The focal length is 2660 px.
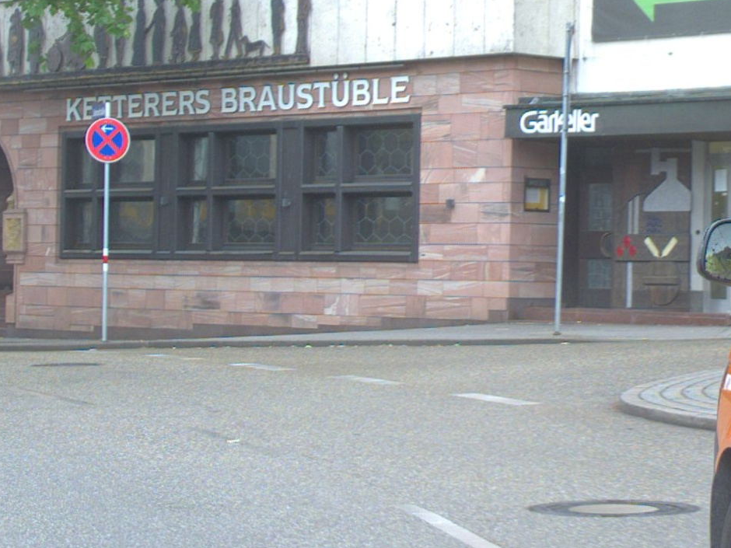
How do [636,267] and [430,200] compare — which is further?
[430,200]

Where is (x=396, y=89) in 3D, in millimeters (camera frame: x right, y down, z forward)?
(458, -2774, 40083)

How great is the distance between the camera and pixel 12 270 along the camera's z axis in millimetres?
50370

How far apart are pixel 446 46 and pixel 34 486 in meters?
23.7

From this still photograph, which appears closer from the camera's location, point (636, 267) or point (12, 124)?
point (636, 267)

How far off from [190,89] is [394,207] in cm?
529

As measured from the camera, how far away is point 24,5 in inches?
1614

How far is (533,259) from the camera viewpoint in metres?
37.8

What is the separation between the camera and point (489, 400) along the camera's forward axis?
23.3 meters

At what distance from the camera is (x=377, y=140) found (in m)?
40.8

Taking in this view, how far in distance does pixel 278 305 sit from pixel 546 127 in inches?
269

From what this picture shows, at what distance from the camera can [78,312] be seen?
46416 mm

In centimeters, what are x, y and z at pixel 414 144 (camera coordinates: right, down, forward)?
(74, -192, 3998)

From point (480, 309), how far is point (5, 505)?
2416 cm

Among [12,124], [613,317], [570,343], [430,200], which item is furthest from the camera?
[12,124]

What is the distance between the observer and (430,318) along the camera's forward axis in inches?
1553

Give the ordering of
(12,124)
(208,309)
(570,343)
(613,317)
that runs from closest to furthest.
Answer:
(570,343)
(613,317)
(208,309)
(12,124)

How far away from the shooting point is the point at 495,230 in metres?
38.4

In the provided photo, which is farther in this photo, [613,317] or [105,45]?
[105,45]

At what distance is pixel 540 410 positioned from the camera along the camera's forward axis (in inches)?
874

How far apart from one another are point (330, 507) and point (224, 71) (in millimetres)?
28672

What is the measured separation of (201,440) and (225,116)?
79.9 ft

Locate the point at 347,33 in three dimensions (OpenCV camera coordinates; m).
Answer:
(-0.28, -3.64, 40.51)
